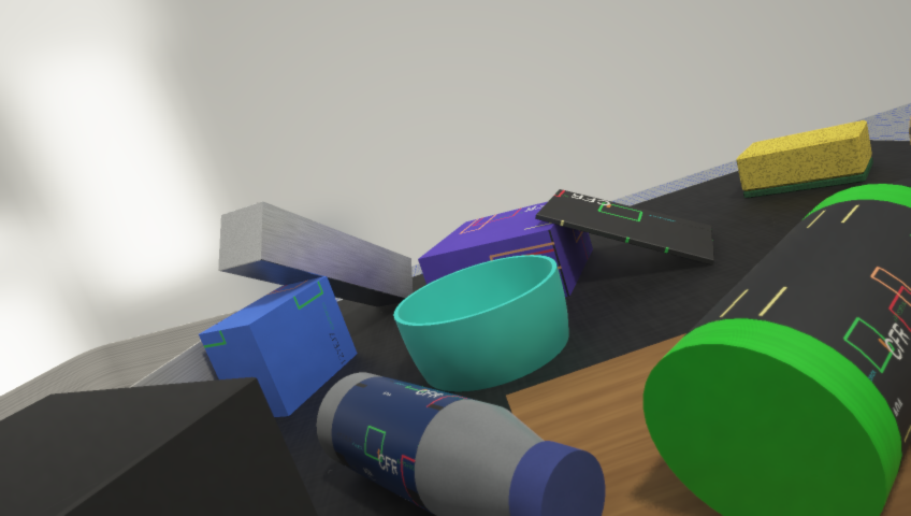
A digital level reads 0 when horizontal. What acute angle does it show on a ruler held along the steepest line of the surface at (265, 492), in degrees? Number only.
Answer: 90
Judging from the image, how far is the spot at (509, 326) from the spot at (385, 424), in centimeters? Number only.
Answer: 9.9
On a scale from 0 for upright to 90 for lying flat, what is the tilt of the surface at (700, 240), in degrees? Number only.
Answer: 62
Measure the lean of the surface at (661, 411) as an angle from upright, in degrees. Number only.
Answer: 0
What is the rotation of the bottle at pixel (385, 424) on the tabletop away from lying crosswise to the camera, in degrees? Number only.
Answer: 48
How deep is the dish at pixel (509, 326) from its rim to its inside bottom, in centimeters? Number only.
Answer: 4.0
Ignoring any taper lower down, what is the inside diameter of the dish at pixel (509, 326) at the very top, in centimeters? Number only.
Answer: 9.7
